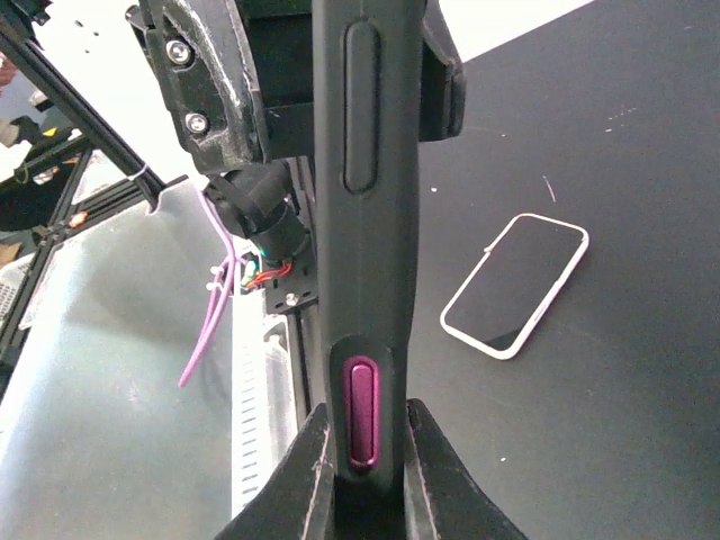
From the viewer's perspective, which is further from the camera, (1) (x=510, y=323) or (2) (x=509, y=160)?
(2) (x=509, y=160)

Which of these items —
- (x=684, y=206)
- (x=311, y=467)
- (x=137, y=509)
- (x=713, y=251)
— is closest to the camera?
(x=311, y=467)

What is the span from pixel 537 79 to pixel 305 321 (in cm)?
44.5

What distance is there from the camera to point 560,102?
0.542m

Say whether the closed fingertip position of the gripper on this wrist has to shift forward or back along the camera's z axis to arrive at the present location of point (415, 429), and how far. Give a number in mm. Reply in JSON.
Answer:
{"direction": "back", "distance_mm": 20}

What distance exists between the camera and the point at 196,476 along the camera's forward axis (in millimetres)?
420

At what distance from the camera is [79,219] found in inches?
34.31

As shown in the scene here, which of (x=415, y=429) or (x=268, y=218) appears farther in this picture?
(x=268, y=218)

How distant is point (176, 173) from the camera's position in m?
0.806

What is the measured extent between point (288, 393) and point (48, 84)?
1.861 ft

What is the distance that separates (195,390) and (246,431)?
0.094 metres

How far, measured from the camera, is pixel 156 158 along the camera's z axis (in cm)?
77.7

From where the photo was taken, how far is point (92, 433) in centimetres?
50.6

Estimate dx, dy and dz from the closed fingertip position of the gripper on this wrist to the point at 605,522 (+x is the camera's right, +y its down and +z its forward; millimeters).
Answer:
(160, 131, 188)

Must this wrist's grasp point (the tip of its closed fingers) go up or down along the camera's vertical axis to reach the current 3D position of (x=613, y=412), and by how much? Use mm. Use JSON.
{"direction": "down", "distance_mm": 70}

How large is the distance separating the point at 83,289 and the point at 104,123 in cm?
26.8

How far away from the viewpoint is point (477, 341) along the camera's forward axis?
0.388 m

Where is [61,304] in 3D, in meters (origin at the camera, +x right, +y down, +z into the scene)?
(-0.475, 0.053, 0.703)

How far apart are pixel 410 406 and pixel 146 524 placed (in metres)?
0.438

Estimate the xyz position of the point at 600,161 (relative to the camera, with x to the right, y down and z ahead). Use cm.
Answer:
(26.0, -11.7, 46.3)

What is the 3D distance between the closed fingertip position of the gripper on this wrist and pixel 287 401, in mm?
357

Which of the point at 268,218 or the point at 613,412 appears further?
the point at 268,218

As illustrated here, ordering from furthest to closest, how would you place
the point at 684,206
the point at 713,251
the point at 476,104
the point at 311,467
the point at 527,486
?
the point at 476,104 > the point at 684,206 > the point at 713,251 > the point at 527,486 > the point at 311,467

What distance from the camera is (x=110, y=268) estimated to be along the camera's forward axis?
0.712m

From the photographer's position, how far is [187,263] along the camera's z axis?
2.086ft

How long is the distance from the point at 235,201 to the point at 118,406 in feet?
0.955

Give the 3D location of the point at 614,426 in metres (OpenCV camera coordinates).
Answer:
(0.187, 0.112, 0.314)
